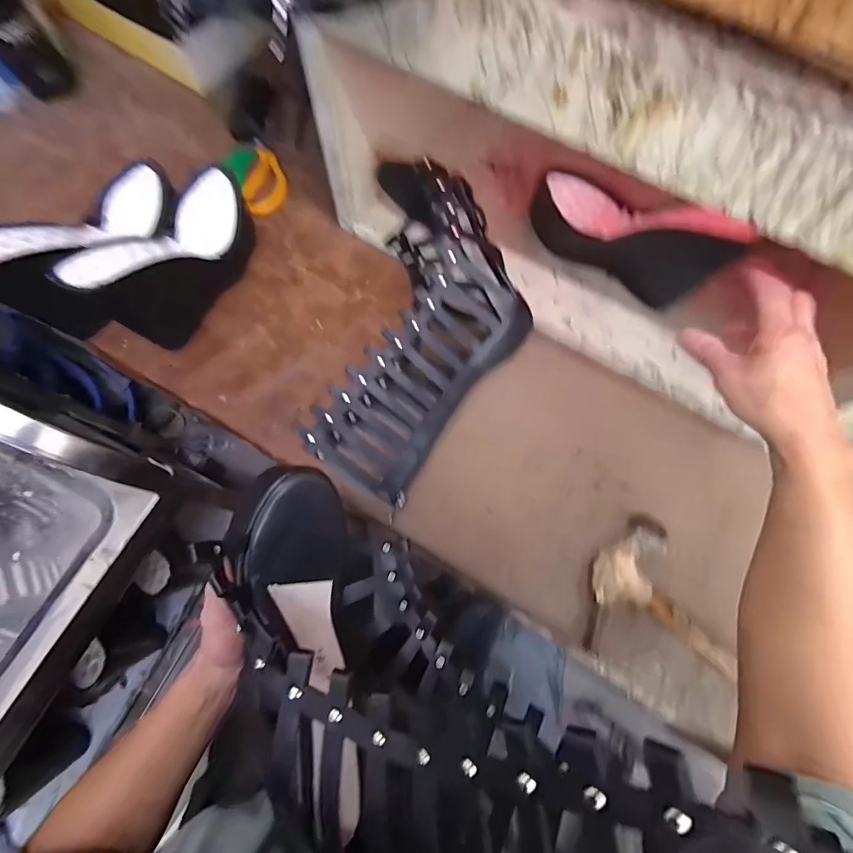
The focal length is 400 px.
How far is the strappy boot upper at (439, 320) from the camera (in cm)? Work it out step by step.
Edge pixels: (468, 183), (377, 499)
Actual size ~ 34.7 cm
Apparent size = sqrt((468 - 377)**2 + (499 - 183)**2) = 329 px
Distance from the camera = focal length * actual size / apparent size = 400 * 34.7 / 329 = 42.2 cm
